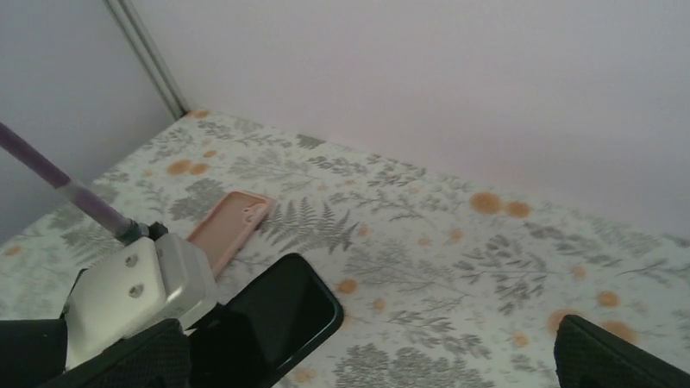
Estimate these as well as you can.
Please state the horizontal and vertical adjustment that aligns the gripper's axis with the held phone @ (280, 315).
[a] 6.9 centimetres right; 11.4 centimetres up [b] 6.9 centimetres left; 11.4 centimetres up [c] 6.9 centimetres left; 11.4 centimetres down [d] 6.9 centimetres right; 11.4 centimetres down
[c]

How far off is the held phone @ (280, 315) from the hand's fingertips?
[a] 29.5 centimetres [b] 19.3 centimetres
[b]

